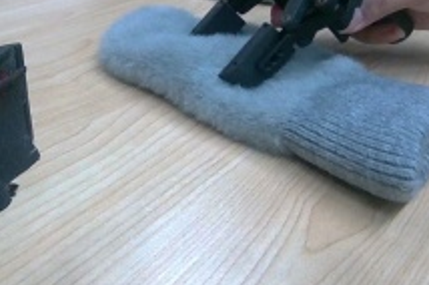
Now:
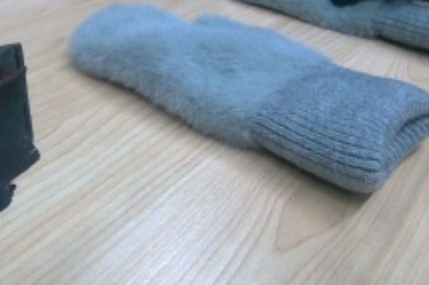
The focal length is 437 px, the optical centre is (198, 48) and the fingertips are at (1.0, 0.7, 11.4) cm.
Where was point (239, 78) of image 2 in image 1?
[269, 85]
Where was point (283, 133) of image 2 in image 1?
[314, 139]
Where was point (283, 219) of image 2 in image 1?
[312, 221]
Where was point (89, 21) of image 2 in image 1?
[117, 24]
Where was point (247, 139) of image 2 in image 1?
[278, 145]
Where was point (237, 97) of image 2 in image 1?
[267, 103]
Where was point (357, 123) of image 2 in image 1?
[392, 131]
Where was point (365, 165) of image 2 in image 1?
[401, 173]
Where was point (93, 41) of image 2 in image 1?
[122, 46]
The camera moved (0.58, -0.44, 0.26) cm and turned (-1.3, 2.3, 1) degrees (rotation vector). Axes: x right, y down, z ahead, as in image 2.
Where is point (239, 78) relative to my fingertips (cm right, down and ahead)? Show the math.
In image 1: (269, 85)
Lens distortion: small, but the parallax is too slight for a reliable depth
Estimated depth ≈ 24.1 cm
Right of the camera = (x - centre x) * depth / focal length = (239 - 198) * 24.1 / 437 = 2.3 cm
Down from the camera = (y - centre y) * depth / focal length = (78 - 48) * 24.1 / 437 = 1.7 cm
Offset = (right, down, depth) - fingertips = (2.3, 1.7, 24.1) - (1.0, 0.7, 11.4) = (1.3, 1.0, 12.7) cm
Is that point where the fingertips would close? no
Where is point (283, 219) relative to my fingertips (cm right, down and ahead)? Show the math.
In image 1: (312, 221)
Lens distortion: small
Without the rotation = (312, 221) rotated by (1.3, -2.3, -1) degrees = (295, 206)
Parallax in y = 206 - 219 = -13 px
Pixels from centre = 206 - 48 = 158 px
Depth = (focal length * move down - pixels from centre * move ahead) / parallax = (437 * (-0.44) - 158 * 0.26) / (-13) = (-192.28 - 41.08) / (-13) = -233.36 / (-13) = 18.0 cm
Right of the camera = (x - centre x) * depth / focal length = (283 - 198) * 18.0 / 437 = 3.5 cm
Down from the camera = (y - centre y) * depth / focal length = (219 - 48) * 18.0 / 437 = 7.0 cm
Offset = (right, down, depth) - fingertips = (3.5, 7.0, 18.0) - (1.0, 0.7, 11.4) = (2.5, 6.3, 6.6) cm
Is that point where the fingertips would close? no
